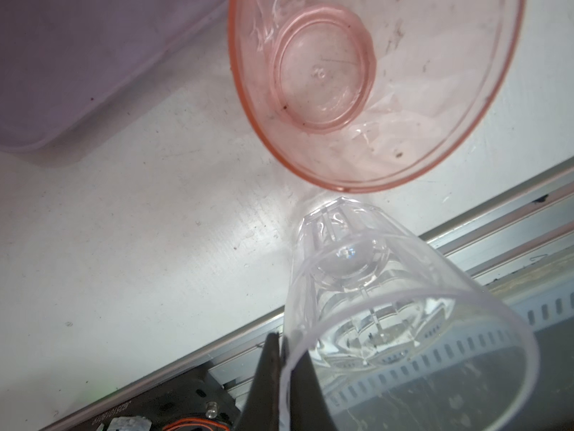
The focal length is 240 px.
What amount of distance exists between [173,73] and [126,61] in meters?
0.023

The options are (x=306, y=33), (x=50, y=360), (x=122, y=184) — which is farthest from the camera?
(x=50, y=360)

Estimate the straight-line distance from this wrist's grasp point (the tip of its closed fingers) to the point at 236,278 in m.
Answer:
0.090

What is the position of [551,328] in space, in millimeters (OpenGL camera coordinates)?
(223, -89, -210)

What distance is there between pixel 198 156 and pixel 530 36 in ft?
0.633

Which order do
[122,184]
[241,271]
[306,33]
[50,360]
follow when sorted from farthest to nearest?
[50,360], [241,271], [122,184], [306,33]

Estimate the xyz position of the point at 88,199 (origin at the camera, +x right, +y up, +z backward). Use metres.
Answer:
(-0.126, 0.010, -0.149)

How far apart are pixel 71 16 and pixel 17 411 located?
0.315 metres

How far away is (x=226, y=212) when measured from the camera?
0.518ft

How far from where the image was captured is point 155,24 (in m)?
0.116

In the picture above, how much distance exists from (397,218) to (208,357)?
0.185 metres

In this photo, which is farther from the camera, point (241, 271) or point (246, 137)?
point (241, 271)

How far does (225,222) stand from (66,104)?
10.4 cm

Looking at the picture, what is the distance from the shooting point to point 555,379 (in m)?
0.234

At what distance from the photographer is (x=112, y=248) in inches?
6.39

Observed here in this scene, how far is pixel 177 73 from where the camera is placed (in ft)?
0.413

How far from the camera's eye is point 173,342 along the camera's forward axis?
0.648 feet

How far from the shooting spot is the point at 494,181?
6.34 inches

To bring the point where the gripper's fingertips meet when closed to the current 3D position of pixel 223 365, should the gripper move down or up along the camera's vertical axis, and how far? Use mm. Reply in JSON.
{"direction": "down", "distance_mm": 72}

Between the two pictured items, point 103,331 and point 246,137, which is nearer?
point 246,137

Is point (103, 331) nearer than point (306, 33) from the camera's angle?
No

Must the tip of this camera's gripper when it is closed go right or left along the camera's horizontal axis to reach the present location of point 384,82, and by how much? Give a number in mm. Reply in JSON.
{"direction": "right", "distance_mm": 57}

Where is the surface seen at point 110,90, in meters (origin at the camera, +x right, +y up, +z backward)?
(-0.094, 0.062, -0.125)

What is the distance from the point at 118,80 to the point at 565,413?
1.537ft

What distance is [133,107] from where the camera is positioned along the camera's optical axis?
131 millimetres

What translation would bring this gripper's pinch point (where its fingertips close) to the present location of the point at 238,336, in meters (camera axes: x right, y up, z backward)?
(-0.038, -0.043, -0.104)

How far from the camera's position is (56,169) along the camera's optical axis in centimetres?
14.1
